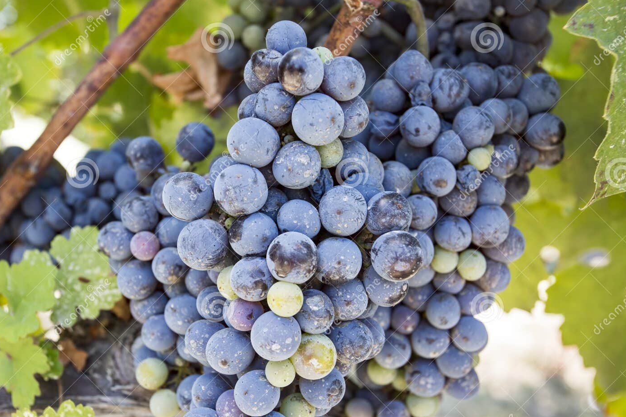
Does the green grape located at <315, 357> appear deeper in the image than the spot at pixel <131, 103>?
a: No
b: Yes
a
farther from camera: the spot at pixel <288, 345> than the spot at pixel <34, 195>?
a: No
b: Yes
a
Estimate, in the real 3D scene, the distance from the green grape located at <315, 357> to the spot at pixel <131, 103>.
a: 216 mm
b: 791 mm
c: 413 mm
a
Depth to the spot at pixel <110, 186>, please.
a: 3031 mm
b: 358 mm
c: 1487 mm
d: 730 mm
b
